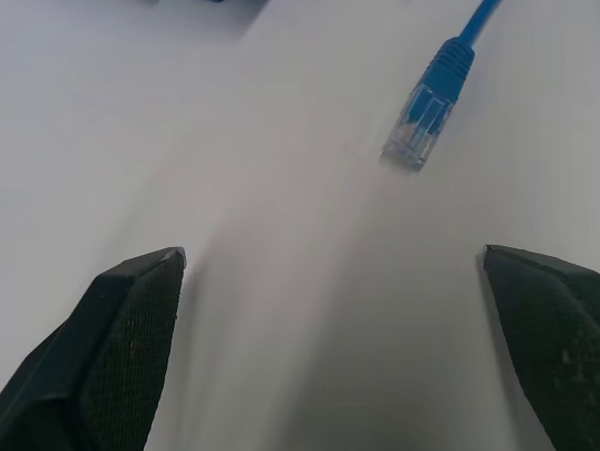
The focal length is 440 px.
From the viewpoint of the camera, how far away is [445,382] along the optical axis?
9.6cm

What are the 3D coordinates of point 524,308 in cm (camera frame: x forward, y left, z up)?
(8.2, -4.2, -1.6)

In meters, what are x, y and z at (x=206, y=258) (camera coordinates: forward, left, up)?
(0.122, 0.026, -0.009)

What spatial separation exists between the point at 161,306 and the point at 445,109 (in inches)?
3.46

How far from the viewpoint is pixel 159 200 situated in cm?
13.5

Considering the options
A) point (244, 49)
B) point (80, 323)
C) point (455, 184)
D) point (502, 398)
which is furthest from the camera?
point (244, 49)

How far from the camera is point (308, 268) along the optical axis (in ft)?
0.38

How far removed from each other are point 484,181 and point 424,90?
0.03 metres

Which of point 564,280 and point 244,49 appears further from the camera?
point 244,49

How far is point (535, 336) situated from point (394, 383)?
0.03 meters

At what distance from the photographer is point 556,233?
0.10 meters

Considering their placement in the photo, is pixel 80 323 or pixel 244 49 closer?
pixel 80 323

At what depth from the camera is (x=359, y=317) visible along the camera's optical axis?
0.11 meters

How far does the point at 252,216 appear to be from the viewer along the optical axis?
0.412 ft

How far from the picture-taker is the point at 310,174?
0.13 m

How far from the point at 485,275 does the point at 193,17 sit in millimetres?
146

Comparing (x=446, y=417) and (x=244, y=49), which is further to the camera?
(x=244, y=49)

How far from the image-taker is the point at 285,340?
0.355ft

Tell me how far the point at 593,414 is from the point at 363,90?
105mm

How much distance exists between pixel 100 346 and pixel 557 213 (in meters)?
0.10

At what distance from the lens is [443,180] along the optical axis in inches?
4.66

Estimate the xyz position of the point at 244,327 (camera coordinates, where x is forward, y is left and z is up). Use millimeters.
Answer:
(112, 14, -26)

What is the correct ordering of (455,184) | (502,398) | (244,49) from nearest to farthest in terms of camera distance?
(502,398) → (455,184) → (244,49)
